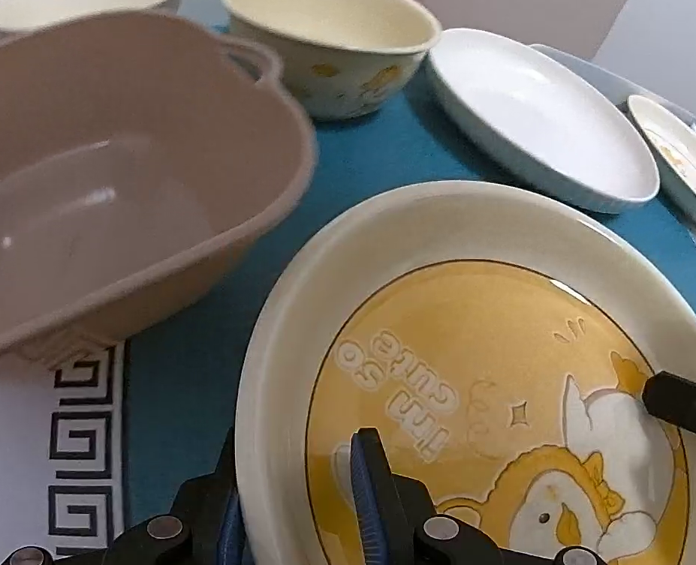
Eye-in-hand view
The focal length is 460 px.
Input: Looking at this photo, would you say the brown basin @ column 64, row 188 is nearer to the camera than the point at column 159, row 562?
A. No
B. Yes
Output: A
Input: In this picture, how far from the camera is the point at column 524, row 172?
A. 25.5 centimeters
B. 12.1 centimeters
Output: A
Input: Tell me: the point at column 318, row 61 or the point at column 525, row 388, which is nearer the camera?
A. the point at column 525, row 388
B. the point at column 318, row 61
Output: A
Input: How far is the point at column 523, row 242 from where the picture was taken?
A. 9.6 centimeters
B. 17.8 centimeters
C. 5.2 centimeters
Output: B
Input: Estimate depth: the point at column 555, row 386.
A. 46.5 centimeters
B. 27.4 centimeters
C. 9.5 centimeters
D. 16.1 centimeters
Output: D
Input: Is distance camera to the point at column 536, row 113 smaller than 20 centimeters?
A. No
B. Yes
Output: A
